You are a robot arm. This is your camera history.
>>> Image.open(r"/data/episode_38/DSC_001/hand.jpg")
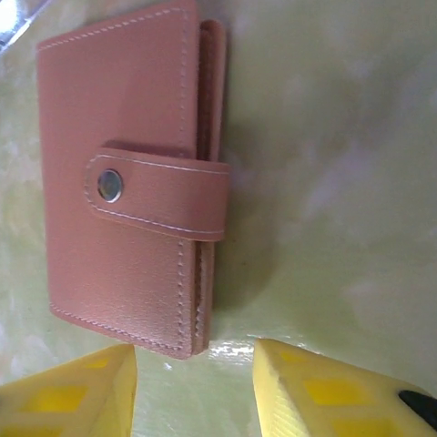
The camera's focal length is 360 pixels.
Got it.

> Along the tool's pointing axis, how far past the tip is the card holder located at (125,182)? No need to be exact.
about 3 cm
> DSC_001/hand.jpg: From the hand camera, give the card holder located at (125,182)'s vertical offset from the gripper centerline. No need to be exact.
4 cm up
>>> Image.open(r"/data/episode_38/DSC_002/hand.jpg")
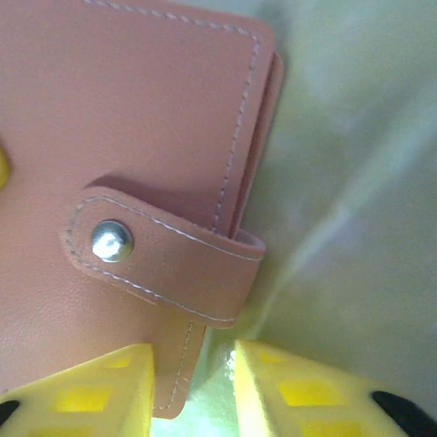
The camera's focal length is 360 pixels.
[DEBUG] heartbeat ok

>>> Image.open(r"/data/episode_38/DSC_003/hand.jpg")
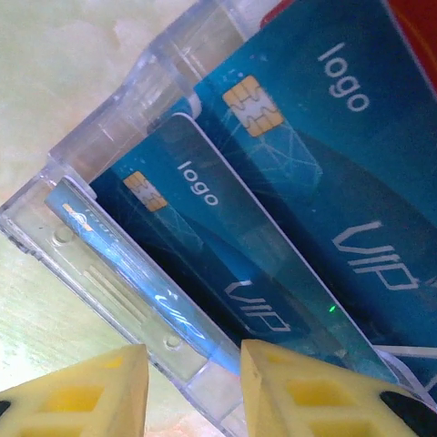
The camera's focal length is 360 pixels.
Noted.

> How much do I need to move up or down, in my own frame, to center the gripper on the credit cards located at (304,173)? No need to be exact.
5 cm up
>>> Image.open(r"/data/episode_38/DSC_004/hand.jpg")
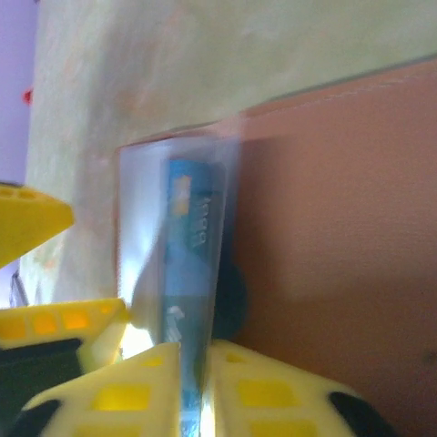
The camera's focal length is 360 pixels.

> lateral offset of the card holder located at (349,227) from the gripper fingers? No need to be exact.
3 cm to the right
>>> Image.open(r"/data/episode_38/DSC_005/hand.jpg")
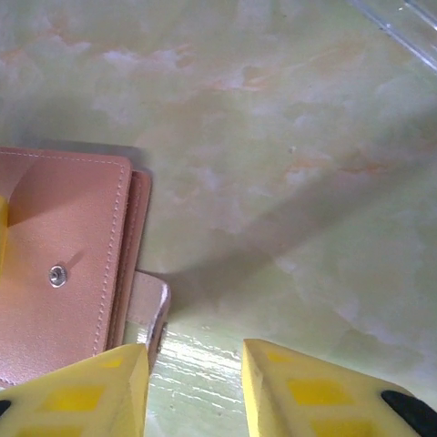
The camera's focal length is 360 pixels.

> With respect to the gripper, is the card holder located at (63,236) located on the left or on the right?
left
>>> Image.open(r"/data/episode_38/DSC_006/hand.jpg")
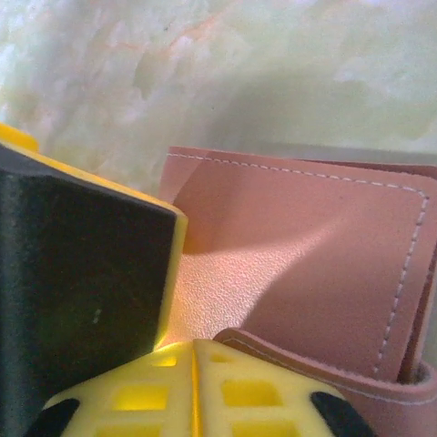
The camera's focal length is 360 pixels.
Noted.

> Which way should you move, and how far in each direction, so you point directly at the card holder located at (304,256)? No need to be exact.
3 cm to the right / 3 cm up
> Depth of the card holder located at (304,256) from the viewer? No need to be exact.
about 9 cm
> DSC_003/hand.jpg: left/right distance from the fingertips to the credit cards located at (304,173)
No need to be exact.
2 cm to the right
